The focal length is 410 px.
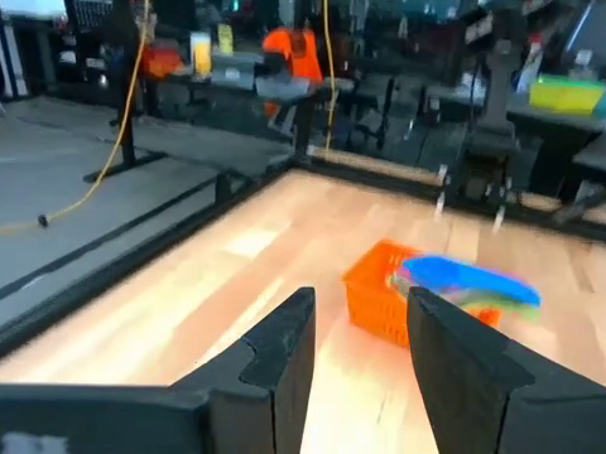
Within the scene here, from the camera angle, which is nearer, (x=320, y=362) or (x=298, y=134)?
(x=320, y=362)

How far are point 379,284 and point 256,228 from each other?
21.8cm

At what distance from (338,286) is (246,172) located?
2831 millimetres

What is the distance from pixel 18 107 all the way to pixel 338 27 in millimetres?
3374

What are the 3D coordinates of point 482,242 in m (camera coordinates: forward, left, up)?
(0.651, -0.293, -0.026)

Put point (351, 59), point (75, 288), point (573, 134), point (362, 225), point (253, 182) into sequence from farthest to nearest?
point (351, 59), point (573, 134), point (253, 182), point (362, 225), point (75, 288)

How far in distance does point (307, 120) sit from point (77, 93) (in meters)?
3.156

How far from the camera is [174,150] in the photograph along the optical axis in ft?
11.681

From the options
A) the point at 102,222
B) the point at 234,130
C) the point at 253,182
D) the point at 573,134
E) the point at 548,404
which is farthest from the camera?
the point at 234,130

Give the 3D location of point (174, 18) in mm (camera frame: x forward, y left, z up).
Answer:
(3549, 1092, 1788)

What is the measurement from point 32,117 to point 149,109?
3.618 ft

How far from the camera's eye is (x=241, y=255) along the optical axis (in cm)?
55.2

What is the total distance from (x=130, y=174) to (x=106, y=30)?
1.054m

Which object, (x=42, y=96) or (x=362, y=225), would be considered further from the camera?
(x=42, y=96)

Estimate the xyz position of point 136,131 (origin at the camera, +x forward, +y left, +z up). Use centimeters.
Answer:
(394.6, 156.8, 90.2)

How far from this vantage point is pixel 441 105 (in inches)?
44.49

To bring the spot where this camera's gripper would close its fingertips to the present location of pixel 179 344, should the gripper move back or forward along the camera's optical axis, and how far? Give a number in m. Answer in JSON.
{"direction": "forward", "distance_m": 0.288}

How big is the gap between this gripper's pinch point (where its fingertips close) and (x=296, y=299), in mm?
21

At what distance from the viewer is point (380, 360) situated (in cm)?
39.9

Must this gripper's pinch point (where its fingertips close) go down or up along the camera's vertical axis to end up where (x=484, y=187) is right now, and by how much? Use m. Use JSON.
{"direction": "up", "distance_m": 0.092}

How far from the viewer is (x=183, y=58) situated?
7.756 ft

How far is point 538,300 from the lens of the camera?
0.379 m

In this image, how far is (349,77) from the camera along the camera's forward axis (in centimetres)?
357.3

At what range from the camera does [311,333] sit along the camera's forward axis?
0.088 meters

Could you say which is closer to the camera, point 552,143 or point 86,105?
point 552,143

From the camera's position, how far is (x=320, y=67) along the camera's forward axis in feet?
9.820

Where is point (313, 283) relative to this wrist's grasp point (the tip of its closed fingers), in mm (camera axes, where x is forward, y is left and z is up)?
(400, 1, -50)
